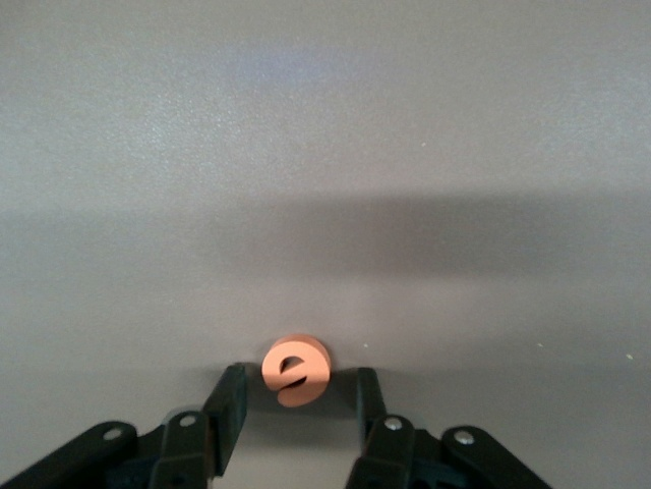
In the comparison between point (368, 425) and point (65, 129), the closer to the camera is point (368, 425).
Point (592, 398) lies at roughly 150 millimeters from the camera.
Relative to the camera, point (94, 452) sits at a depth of 101 millimeters.
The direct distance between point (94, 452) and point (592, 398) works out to 169 millimeters.
